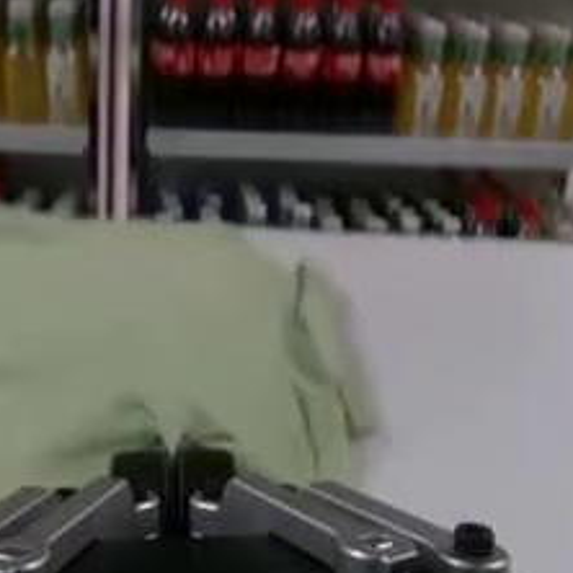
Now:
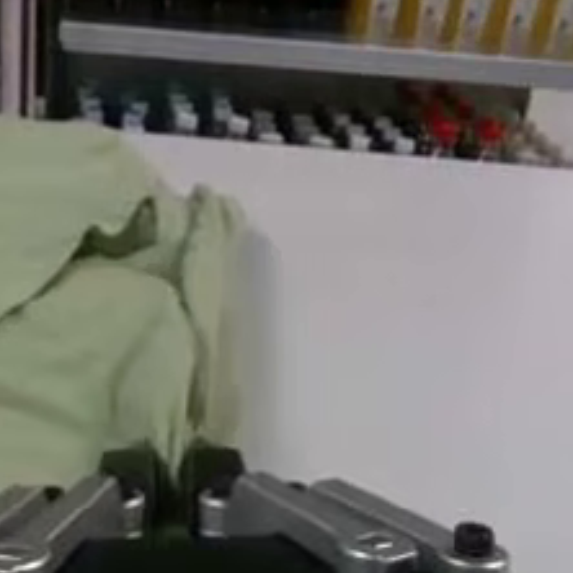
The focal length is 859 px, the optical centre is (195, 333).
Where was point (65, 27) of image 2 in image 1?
[151, 136]
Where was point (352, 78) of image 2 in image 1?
[401, 168]
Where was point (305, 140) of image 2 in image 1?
[362, 224]
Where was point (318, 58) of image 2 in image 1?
[371, 152]
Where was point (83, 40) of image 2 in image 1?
[166, 146]
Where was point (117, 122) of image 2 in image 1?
[196, 215]
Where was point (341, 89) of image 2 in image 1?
[393, 176]
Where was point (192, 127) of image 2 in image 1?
[262, 216]
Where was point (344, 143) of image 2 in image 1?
[397, 225]
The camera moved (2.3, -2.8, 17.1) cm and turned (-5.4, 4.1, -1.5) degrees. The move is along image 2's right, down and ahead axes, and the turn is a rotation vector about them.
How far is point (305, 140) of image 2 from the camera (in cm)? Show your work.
In image 1: (362, 224)
Lens distortion: small
Without the rotation = (362, 224) rotated by (5.4, -4.1, 1.5) degrees = (305, 146)
Disparity in y = 146 − 140 = 6 px, too small to triangulate
Depth by eye ≈ 135.6 cm
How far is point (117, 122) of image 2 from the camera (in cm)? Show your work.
In image 1: (196, 215)
Lens distortion: small
Without the rotation = (196, 215) rotated by (5.4, -4.1, 1.5) degrees = (138, 130)
Disparity in x = 138 − 117 = 21 px
Pixels from centre = 138 − 195 = -57 px
Depth = (focal length × move right − pixels from centre × move ahead) ÷ disparity = (859 × 2.3 − (-57) × 17.1) ÷ 21 = (1975.7 − (-974.7)) ÷ 21 = 2950.4 ÷ 21 = 140.5 cm
